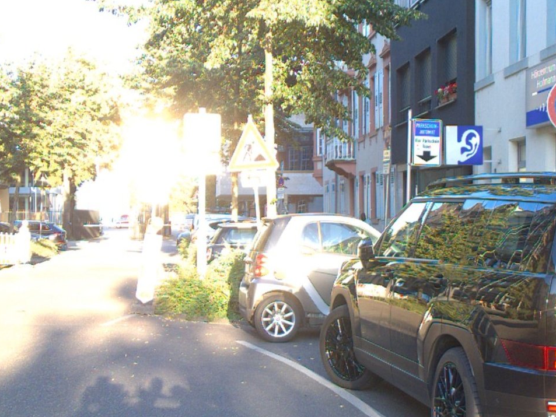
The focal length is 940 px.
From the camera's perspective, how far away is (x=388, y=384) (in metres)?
8.50

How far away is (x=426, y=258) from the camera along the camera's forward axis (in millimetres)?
6605

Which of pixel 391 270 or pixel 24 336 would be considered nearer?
pixel 391 270

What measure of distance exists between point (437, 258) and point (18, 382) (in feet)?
13.8

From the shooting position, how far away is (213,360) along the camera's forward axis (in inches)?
388

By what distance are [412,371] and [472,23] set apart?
1693cm

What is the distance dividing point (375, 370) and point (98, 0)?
1114 cm

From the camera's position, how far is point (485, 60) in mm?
22088

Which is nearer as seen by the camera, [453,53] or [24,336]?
[24,336]

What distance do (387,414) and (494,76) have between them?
48.5 feet

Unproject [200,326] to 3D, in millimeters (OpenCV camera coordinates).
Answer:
(-1100, 1593, 13342)

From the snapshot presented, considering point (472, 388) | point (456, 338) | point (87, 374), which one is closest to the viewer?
point (472, 388)

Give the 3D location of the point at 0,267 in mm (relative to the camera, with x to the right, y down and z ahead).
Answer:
(-8853, 1809, 29844)

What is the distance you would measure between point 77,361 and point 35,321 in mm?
4454

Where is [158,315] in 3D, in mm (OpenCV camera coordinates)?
(-1953, 1668, 15409)

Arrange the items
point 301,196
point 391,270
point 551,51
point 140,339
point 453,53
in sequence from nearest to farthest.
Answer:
point 391,270 < point 140,339 < point 551,51 < point 453,53 < point 301,196

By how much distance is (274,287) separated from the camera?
11.6m

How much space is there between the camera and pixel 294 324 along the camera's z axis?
460 inches

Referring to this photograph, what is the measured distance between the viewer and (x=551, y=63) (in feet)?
55.8

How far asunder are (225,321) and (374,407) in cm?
656

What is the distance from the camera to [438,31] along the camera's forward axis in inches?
980

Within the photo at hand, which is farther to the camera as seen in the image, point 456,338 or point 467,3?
point 467,3

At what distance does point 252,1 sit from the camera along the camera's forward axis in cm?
1782
